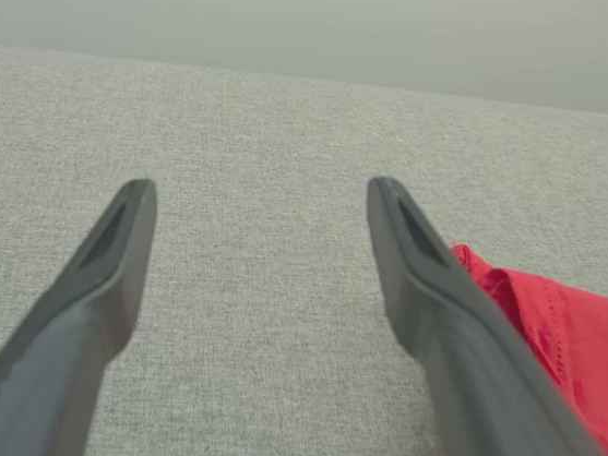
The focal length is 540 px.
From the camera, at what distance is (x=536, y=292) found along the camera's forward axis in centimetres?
21.2

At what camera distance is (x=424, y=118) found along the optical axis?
1.383 ft

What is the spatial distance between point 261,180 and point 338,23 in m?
0.427

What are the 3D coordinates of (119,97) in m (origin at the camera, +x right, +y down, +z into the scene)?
(-0.127, -0.090, 0.349)

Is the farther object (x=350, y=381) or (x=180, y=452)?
(x=350, y=381)

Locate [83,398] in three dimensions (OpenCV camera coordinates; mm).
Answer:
(-29, 23, 71)

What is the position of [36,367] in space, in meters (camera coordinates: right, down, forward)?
(-0.033, 0.017, 0.065)

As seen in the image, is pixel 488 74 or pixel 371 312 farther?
pixel 488 74

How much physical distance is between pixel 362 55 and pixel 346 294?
50.9cm

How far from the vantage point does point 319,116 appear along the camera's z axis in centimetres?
38.2

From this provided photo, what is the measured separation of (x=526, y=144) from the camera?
41.6 centimetres

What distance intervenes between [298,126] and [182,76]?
0.359 ft

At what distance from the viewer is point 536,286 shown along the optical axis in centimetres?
21.4

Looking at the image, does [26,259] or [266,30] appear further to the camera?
[266,30]

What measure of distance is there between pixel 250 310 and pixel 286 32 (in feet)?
1.652

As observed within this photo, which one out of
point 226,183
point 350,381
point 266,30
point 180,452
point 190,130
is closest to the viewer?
point 180,452

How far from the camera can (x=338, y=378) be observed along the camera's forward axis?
0.227 metres

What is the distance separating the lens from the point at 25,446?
5.9 centimetres

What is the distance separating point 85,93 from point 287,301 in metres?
0.213

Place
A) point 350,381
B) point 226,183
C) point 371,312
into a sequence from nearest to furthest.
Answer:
point 350,381, point 371,312, point 226,183

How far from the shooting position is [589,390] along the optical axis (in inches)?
8.17

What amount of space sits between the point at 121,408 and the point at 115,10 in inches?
21.69

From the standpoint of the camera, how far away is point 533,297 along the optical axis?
0.211 meters
